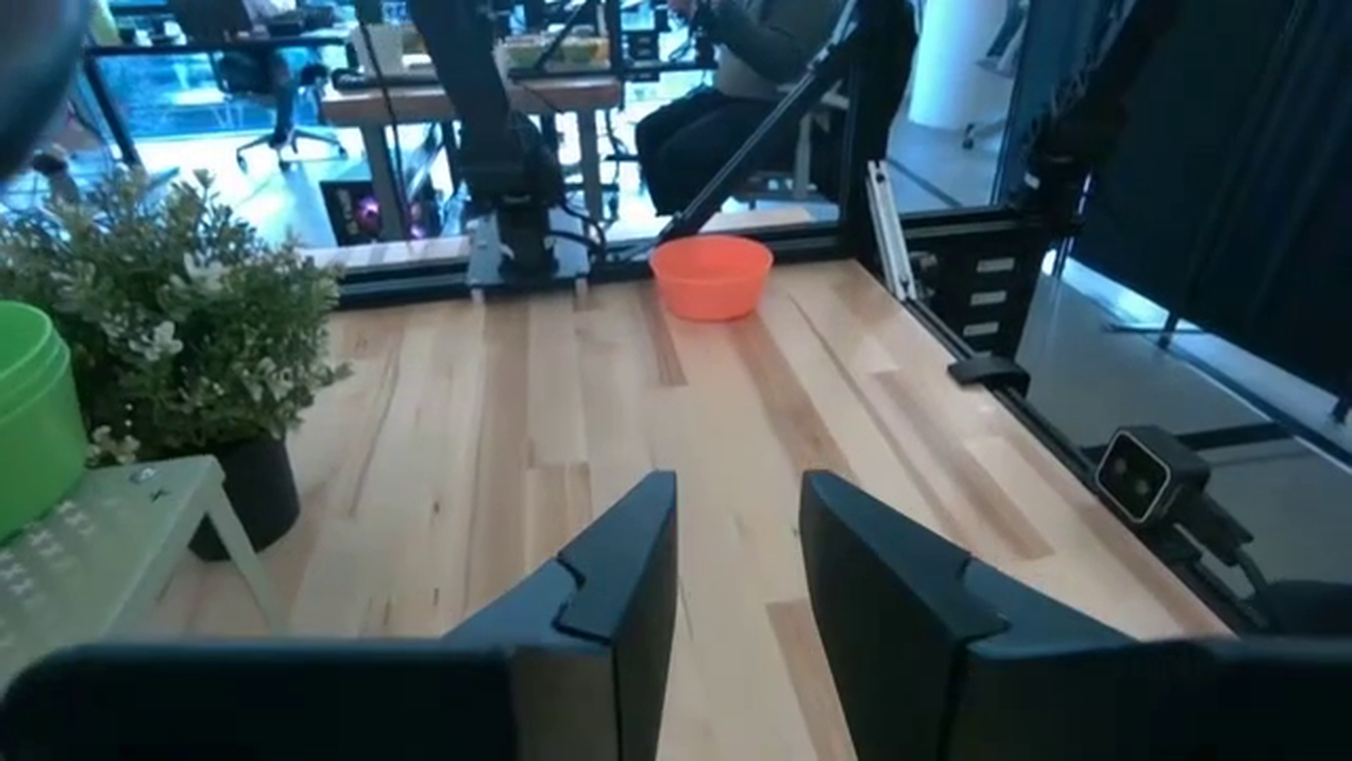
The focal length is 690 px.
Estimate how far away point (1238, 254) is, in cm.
207.1
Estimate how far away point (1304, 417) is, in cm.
188.1
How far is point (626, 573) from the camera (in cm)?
7.0
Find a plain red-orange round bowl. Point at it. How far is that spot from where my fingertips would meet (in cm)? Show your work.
Where the fingertips would meet: pixel (744, 506), depth: about 11.0 cm
Plain red-orange round bowl: pixel (698, 299), depth: about 64.4 cm
Forward = object depth - fingertip depth = 64.4 - 11.0 = 53.4 cm
Right of the fingertips: about 0.6 cm
Down from the fingertips: about -10.1 cm
Straight-line distance = sqrt(forward^2 + right^2 + down^2) = sqrt(53.4^2 + 0.6^2 + (-10.1)^2) = 54.4 cm
